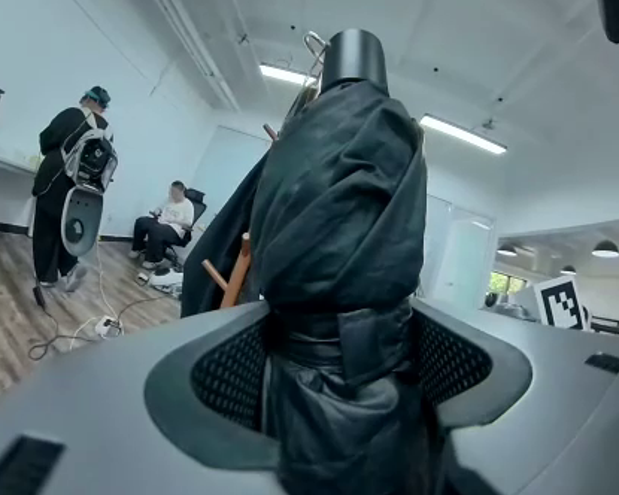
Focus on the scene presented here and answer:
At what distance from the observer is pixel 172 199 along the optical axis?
2852mm

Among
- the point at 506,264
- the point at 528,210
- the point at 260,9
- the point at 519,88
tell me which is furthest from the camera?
the point at 506,264

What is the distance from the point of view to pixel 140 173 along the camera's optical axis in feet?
9.122

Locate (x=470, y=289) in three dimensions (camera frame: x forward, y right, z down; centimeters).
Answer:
(352.4, 284.6, 89.2)

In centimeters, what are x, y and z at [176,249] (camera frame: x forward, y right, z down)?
(318.3, -195.1, 9.2)

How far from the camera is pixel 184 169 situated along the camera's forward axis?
11.927 feet

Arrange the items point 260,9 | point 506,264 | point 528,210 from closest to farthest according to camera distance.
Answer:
point 260,9
point 528,210
point 506,264

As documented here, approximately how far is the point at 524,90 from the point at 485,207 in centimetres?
224.0

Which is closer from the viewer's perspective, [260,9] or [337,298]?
[337,298]

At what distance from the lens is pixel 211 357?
0.267 ft

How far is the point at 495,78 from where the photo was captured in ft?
5.957

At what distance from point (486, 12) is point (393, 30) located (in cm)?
118.4

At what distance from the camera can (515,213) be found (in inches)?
121.28

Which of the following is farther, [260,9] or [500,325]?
[260,9]

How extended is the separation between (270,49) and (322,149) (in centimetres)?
427.6

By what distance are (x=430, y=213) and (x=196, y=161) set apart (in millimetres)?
4381

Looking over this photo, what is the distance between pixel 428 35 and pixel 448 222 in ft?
9.886

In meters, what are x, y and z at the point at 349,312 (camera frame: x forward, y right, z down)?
(0.095, 0.016, 0.028)

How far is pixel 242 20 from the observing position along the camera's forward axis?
1724 mm

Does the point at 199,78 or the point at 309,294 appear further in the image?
the point at 199,78

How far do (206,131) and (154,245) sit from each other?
7.714ft

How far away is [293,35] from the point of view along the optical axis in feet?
8.166

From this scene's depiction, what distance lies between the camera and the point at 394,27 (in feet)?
5.953
